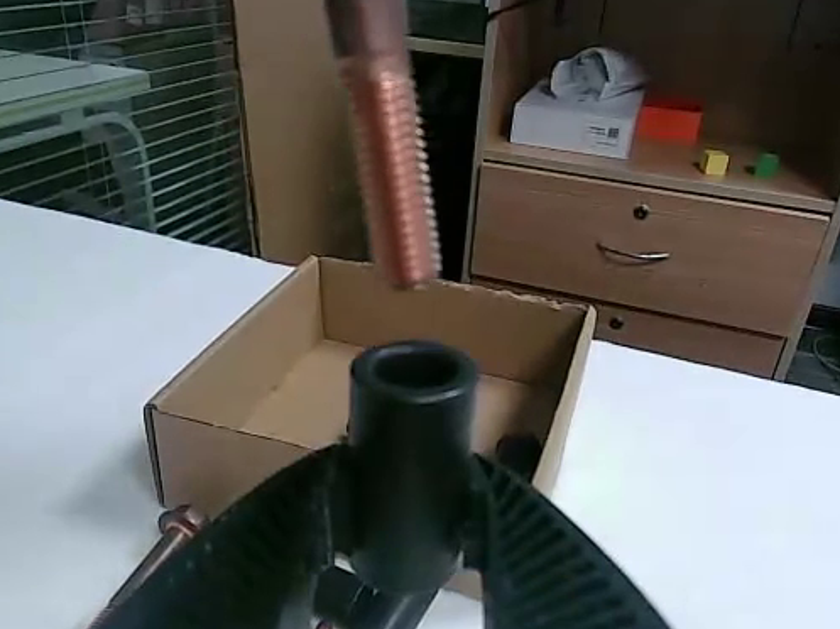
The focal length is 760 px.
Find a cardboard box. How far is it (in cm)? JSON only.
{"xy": [590, 125], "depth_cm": 113.9}
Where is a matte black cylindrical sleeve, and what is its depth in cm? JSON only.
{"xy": [418, 540], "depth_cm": 11.9}
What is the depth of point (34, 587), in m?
0.270
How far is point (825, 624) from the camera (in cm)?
28.2
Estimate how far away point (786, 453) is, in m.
0.369
